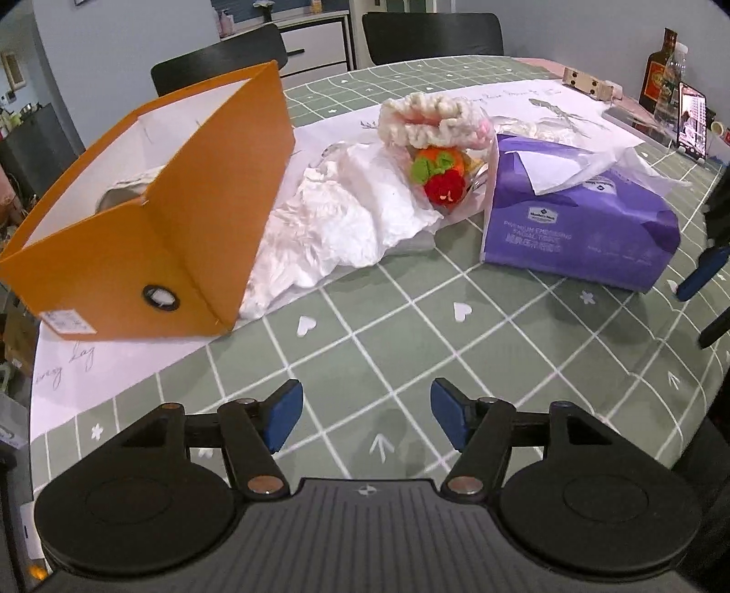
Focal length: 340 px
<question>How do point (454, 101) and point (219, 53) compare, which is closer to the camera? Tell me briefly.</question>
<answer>Point (454, 101), I think.</answer>
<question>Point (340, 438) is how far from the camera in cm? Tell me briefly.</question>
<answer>17.9 cm or so.</answer>
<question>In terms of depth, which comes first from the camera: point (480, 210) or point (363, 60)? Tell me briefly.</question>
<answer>Point (480, 210), by the look of it.</answer>
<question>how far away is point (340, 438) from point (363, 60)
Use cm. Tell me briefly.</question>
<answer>Looks like 214.5 cm.</answer>
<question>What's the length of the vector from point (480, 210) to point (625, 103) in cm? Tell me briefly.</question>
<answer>Around 68.3 cm.</answer>
